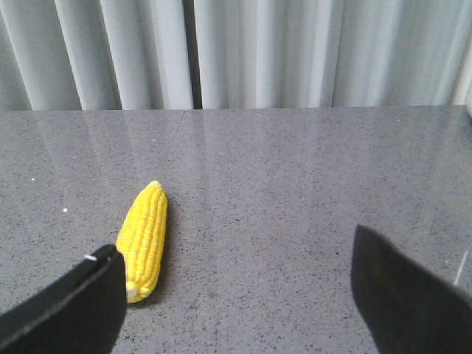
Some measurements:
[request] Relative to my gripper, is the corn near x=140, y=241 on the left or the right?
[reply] left
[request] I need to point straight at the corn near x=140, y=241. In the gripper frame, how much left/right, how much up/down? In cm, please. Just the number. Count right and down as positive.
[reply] -9.9, 12.7
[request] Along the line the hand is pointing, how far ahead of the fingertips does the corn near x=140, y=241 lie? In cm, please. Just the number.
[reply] 21.9
